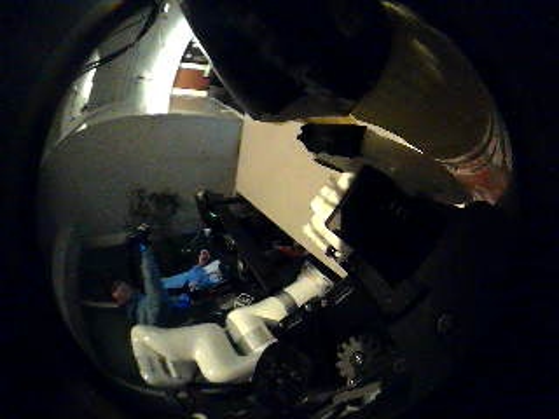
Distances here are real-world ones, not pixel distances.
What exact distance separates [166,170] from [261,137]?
4.964ft

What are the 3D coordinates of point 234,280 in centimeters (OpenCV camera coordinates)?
(-27.5, 46.3, 74.9)

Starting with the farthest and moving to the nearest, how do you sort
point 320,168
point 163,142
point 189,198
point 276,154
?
point 189,198 > point 163,142 > point 276,154 > point 320,168

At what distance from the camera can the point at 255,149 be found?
613mm

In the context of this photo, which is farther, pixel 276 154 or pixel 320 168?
pixel 276 154

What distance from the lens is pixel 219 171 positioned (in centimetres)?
176.5

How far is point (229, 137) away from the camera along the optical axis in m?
1.516

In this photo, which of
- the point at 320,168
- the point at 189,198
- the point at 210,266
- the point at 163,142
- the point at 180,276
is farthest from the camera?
the point at 189,198

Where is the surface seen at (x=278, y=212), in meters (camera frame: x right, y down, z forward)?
(-0.001, 0.022, 0.511)

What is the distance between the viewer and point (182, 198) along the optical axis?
168.5cm

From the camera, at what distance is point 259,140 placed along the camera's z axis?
22.98 inches

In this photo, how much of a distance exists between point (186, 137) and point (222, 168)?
0.661m

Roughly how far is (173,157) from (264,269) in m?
1.662

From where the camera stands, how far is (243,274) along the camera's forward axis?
58.6 cm

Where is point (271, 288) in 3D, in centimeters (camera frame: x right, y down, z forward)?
(-2.5, 28.6, 41.7)

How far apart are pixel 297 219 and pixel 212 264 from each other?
0.761 m

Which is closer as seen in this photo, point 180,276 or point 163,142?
point 180,276

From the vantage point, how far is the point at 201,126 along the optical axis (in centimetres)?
124.1

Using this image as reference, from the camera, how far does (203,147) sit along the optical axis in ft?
4.666

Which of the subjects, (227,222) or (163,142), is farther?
(163,142)

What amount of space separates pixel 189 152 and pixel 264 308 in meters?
1.751

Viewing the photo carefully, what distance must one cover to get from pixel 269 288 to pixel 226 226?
1.298ft

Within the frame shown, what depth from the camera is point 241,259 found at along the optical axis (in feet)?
1.952
